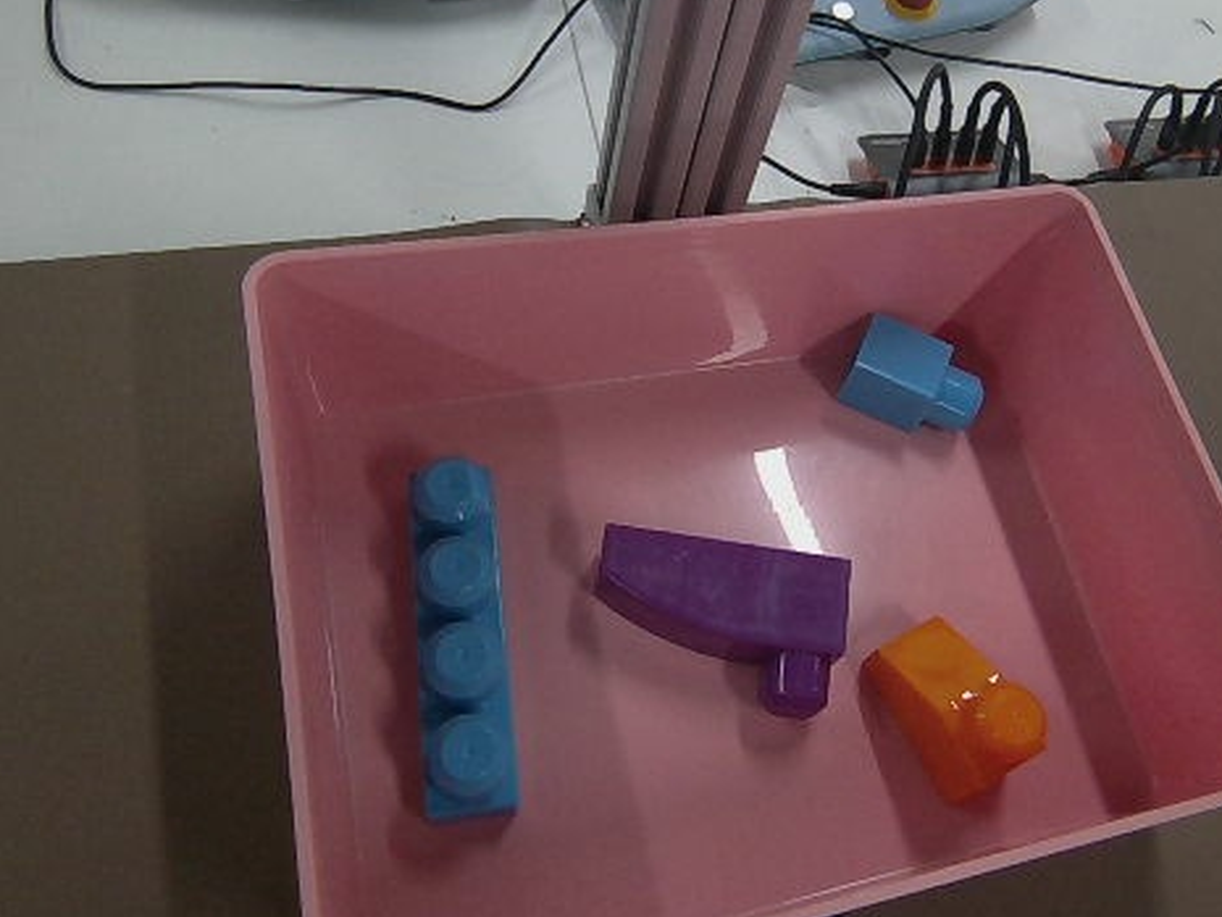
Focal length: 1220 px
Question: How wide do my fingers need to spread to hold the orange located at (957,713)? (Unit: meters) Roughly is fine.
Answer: 0.06m

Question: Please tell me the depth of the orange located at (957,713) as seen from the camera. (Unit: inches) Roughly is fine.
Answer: 18in

